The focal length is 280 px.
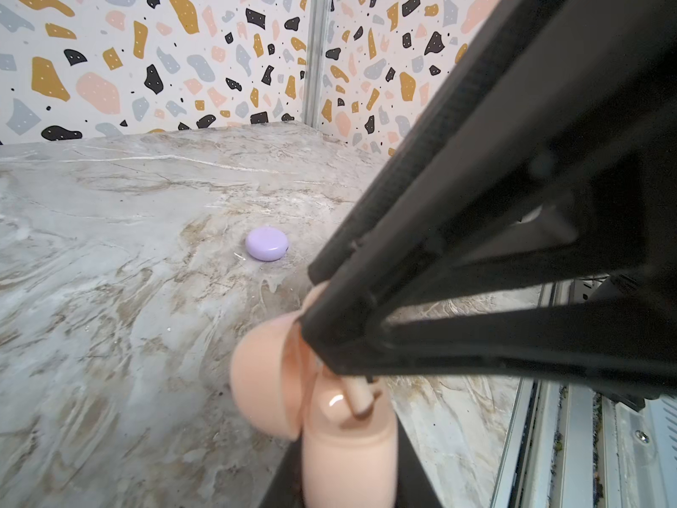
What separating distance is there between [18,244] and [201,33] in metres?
0.496

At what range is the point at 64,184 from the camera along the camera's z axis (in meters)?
0.386

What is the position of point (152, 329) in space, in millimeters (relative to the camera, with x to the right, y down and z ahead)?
(-157, 60, 245)

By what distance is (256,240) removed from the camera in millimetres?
336

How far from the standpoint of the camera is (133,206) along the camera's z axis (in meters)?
0.376

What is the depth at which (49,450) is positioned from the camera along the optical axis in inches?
6.70

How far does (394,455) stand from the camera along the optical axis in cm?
6.3

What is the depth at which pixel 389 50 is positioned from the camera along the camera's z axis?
0.702 m

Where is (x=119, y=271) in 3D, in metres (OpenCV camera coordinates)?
(-0.216, 0.017, 0.288)

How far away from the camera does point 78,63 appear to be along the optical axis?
480mm

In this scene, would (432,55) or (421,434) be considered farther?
(432,55)

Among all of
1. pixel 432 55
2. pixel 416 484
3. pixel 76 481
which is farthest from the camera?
pixel 432 55

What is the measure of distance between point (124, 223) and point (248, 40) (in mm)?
521

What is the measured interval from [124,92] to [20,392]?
525 mm

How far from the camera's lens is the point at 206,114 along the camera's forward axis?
665mm

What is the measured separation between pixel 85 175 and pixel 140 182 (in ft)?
0.222

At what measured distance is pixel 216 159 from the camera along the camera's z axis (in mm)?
534

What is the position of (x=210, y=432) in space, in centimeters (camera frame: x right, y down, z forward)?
(-8.6, 11.3, 19.1)

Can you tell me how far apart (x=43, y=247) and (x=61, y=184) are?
0.445 feet

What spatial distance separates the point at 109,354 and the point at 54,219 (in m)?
0.207

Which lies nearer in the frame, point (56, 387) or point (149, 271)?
point (56, 387)

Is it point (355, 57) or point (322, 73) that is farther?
point (322, 73)

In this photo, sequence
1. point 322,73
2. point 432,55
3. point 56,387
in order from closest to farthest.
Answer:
point 56,387
point 432,55
point 322,73
